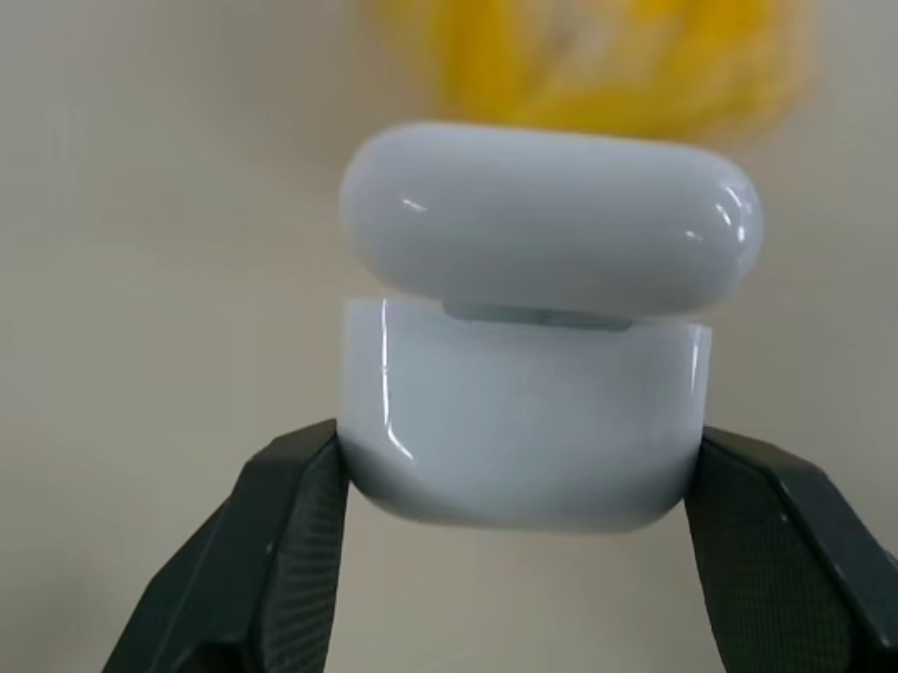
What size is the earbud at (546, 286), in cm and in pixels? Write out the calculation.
True size ≈ 4.9 cm
Opposite edges: (528, 527), (558, 134)
Size in pixels = √((558 - 528)² + (527 - 134)²) = 394 px
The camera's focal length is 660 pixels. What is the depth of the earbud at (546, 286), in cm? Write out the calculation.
Depth = focal length × true size / size in pixels = 660 × 4.9 / 394 = 8.2 cm
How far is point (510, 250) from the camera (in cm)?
7.5
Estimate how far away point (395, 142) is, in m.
0.075
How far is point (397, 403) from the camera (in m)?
0.087
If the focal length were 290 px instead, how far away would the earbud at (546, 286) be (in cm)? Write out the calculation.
Depth = focal length × true size / size in pixels = 290 × 4.9 / 394 = 3.6 cm
